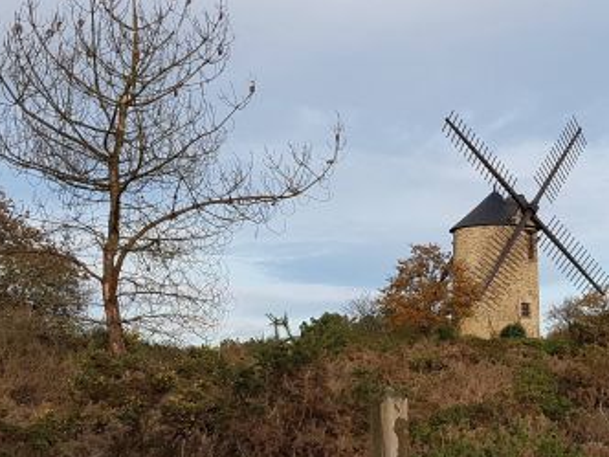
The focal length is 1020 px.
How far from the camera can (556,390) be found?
17.5 m

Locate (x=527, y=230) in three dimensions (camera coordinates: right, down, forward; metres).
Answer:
(9.87, 0.07, 44.56)

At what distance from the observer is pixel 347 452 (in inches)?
407

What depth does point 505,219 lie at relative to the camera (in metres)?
44.3

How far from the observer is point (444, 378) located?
18541 millimetres

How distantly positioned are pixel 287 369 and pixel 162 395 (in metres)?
2.20

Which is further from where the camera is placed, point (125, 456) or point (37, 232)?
point (37, 232)

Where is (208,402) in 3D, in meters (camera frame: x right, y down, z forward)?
(-1.04, 1.91, 11.39)

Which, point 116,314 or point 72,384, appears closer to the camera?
point 72,384

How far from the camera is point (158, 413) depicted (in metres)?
11.9

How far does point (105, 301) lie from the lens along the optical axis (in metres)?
17.6

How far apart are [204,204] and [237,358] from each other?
5.55 meters

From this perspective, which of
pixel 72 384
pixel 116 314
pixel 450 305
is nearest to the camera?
pixel 72 384

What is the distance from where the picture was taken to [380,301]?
43.9 meters

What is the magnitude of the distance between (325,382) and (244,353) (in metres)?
3.60

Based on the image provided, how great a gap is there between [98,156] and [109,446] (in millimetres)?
7505

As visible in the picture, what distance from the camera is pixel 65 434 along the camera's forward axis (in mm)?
10645

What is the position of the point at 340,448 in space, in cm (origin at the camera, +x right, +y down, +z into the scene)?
(36, 222, 1029)

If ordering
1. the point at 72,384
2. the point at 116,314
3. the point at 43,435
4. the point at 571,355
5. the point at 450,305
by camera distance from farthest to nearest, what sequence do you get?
the point at 450,305, the point at 571,355, the point at 116,314, the point at 72,384, the point at 43,435

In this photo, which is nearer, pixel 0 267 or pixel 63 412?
pixel 63 412

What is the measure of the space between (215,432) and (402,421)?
447cm

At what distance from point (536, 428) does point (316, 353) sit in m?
2.77

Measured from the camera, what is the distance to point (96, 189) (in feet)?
59.3
